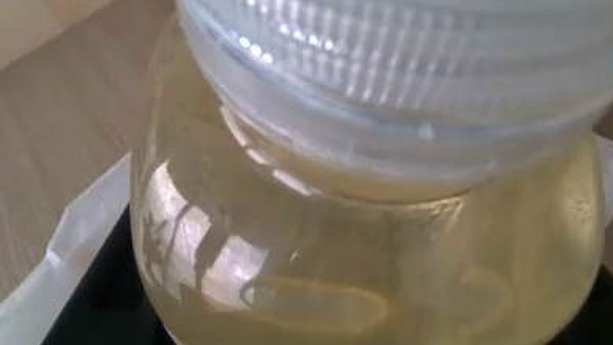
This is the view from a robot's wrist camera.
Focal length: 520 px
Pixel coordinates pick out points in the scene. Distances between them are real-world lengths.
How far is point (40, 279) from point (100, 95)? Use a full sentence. Point (40, 279) and point (100, 95) are 8.2 inches apart.
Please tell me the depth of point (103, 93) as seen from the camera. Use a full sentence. The range from the camera to point (103, 93) is 16.9 inches.
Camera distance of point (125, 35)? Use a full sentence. The distance from the camera to point (125, 35) is 18.8 inches.
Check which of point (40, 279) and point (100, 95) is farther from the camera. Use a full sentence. Of point (40, 279) and point (100, 95), the camera is farther from point (100, 95).
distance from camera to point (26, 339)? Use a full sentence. The camera is separated from point (26, 339) by 9.4 inches.
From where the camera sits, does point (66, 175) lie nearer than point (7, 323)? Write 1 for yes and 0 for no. 0
